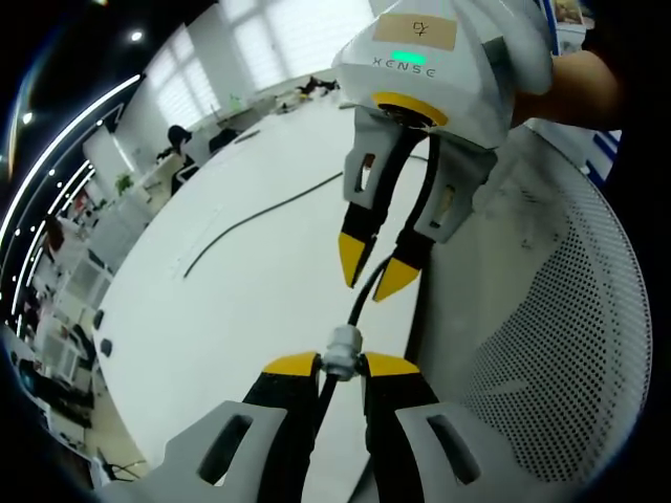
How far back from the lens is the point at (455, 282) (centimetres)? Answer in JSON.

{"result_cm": 29}

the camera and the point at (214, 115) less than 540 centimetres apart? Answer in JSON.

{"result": true}

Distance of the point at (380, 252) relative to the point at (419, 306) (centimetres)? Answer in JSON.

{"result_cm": 11}

